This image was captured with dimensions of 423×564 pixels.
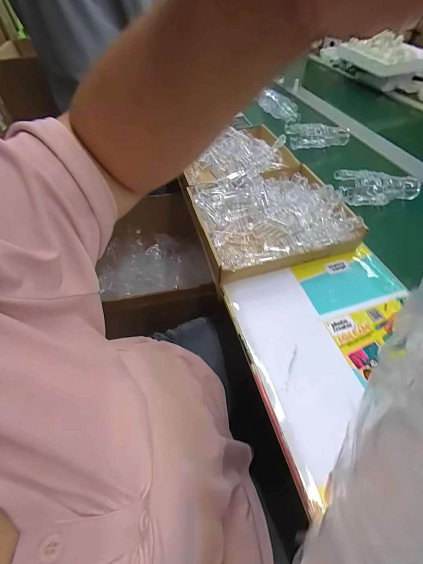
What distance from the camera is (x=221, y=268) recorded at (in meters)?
0.460

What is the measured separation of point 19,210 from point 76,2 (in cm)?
66.1

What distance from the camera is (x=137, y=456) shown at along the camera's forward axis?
0.726 feet

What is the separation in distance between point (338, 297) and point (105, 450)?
43.8 cm

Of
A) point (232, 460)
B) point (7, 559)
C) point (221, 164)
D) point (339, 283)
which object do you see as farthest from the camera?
point (221, 164)

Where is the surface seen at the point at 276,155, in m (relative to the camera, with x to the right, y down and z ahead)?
(0.184, -0.355, 0.707)

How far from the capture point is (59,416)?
0.179 metres

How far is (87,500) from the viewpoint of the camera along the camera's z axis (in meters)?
0.181

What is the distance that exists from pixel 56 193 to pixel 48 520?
0.226 m

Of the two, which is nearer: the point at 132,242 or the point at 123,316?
the point at 123,316

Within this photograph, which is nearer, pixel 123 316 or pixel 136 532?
pixel 136 532

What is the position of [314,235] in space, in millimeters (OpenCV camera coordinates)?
(203, -91, 495)

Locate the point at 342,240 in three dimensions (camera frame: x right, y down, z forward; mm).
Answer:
(258, -81, 493)

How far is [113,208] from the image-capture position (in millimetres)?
240

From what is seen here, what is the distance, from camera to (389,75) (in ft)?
3.443

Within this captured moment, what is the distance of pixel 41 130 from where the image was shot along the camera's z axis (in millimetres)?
198

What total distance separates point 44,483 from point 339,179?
79.0cm

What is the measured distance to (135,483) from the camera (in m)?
0.211

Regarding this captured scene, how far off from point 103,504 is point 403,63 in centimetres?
151.9

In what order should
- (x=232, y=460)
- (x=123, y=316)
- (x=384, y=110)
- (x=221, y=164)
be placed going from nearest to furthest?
(x=232, y=460) < (x=123, y=316) < (x=221, y=164) < (x=384, y=110)

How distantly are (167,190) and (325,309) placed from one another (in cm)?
63.3

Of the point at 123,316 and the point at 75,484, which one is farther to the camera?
the point at 123,316

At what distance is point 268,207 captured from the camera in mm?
564
